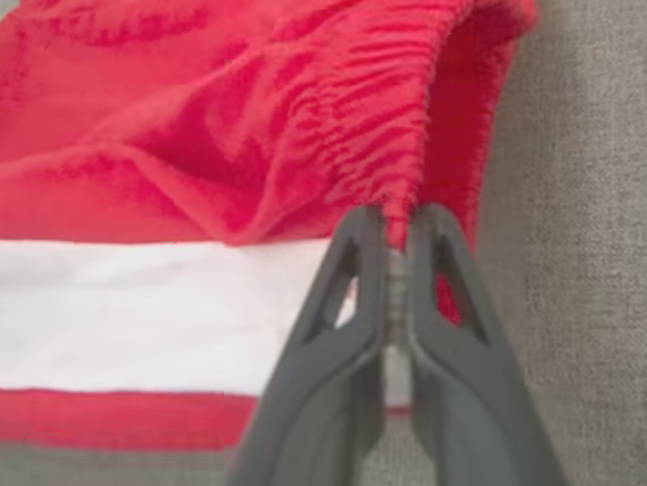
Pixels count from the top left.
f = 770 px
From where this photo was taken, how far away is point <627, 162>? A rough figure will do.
It's about 15 cm away.
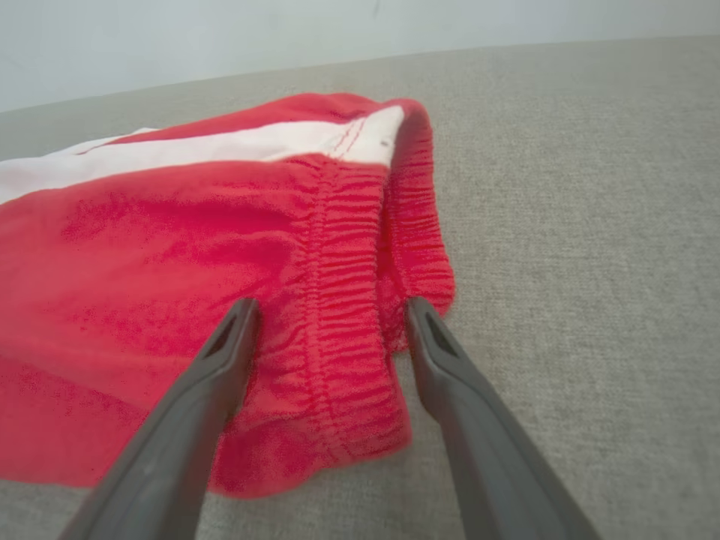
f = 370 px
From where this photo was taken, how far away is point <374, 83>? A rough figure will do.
It's about 24 cm away.
